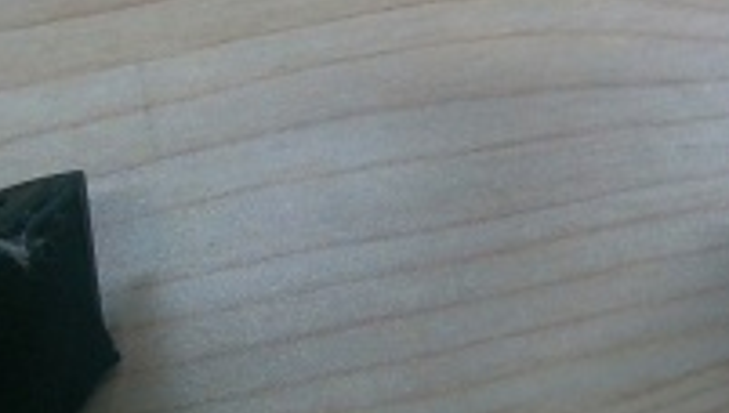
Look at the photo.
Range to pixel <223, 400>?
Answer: Looks like 97 mm.
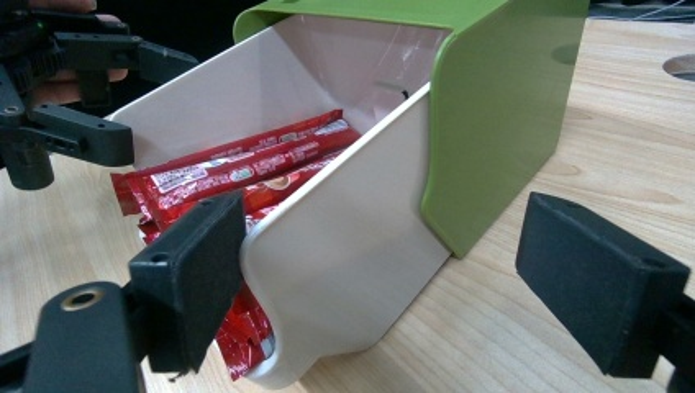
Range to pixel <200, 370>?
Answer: Looks like 186 mm.
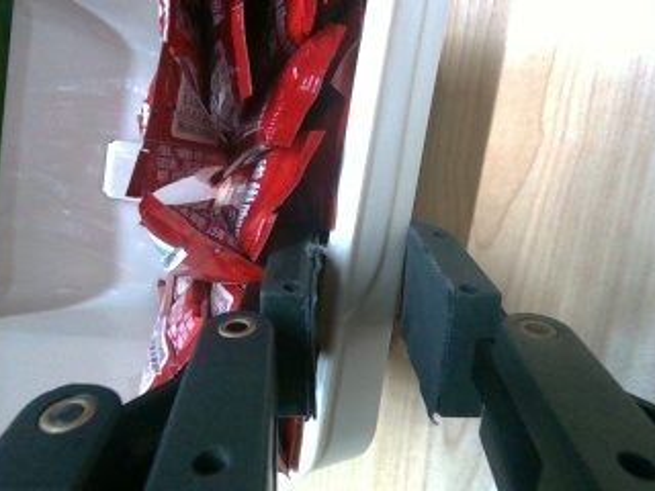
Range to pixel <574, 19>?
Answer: Looks like 110 mm.
